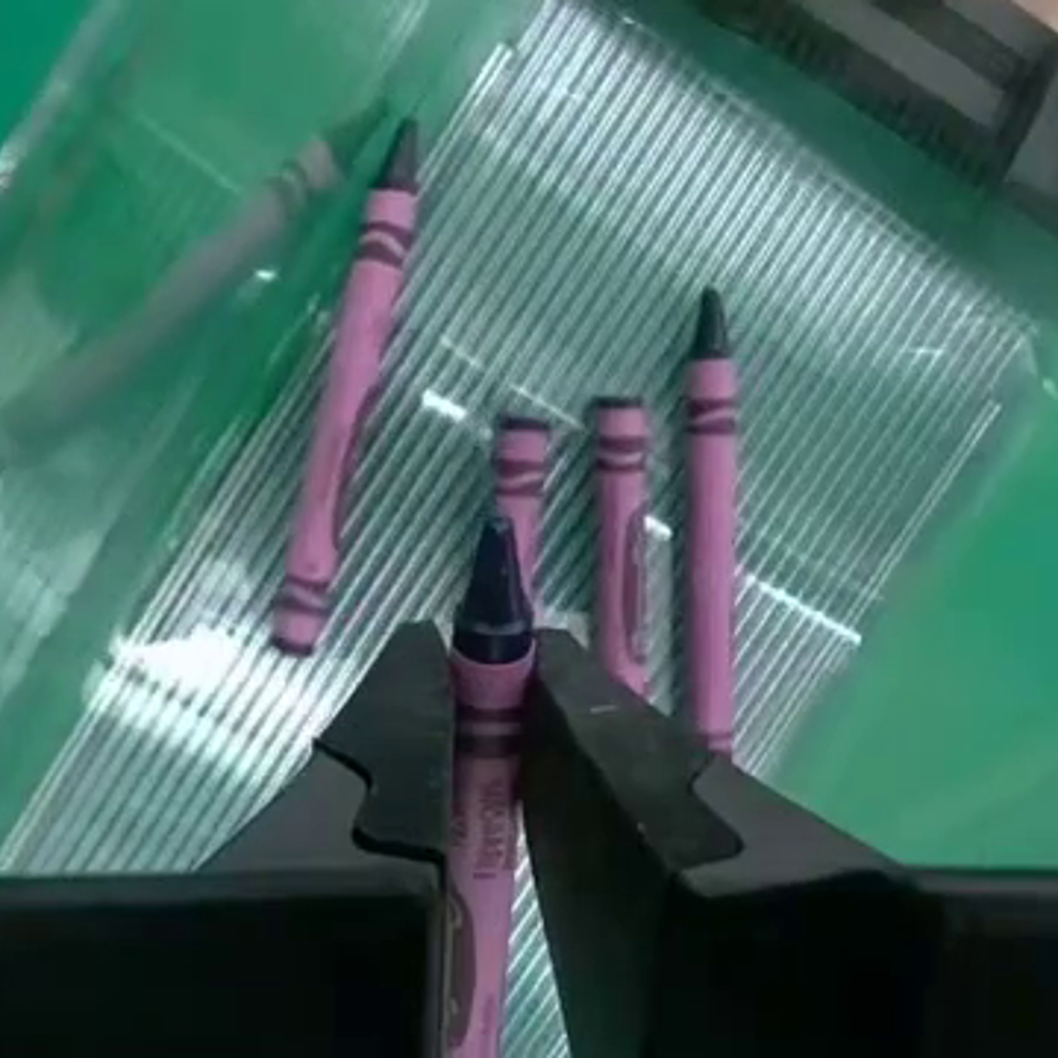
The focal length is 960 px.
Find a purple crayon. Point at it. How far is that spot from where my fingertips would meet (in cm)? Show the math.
Where the fingertips would meet: at (514, 685), depth ≈ 10.9 cm
Purple crayon: at (304, 601), depth ≈ 16.8 cm
Forward = object depth - fingertip depth = 16.8 - 10.9 = 5.9 cm
Right of the fingertips ≈ -3.1 cm
Down from the fingertips ≈ -0.5 cm
Distance = √(forward² + right² + down²) = √(5.9² + (-3.1)² + (-0.5)²) = 6.7 cm
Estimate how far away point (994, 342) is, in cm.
17.9
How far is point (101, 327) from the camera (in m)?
0.169
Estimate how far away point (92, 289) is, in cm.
16.8
